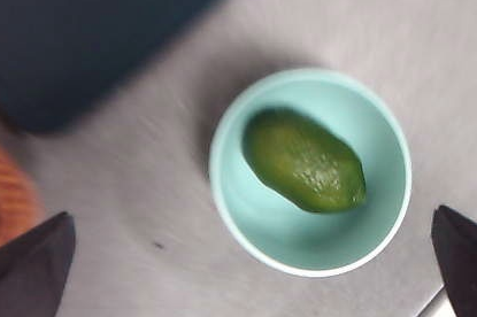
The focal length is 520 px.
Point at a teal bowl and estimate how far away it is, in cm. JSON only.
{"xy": [299, 241], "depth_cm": 33.9}
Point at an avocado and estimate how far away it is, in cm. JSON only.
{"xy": [297, 157], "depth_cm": 32.6}
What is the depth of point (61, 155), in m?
0.360
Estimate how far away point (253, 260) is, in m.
0.357
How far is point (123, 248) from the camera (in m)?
0.351
